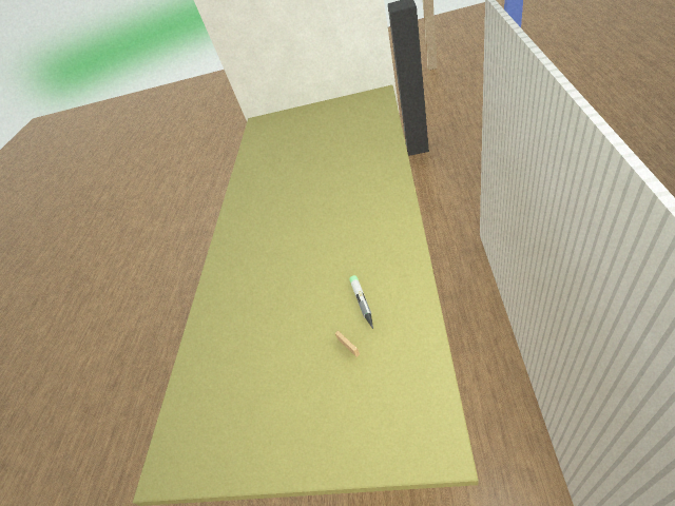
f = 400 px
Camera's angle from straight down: 45 deg
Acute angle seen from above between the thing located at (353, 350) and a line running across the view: 50 deg
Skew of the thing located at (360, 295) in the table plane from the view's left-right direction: 75 deg
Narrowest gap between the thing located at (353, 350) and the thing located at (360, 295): 0.056 meters
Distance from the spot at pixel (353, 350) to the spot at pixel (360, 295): 0.139 meters
